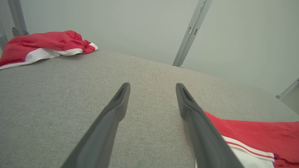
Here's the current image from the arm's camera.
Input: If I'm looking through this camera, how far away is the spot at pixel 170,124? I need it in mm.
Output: Somewhere near 239 mm.
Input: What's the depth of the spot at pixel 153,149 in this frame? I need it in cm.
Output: Roughly 18.7 cm from the viewpoint.
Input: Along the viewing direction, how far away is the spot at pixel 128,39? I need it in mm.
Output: The camera is 666 mm from the spot at pixel 128,39.
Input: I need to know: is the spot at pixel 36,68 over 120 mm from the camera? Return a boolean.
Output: true
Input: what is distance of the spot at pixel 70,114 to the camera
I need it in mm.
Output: Somewhere near 190 mm.
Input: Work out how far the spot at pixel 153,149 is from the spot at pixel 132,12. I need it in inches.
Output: Close to 24.6 in.
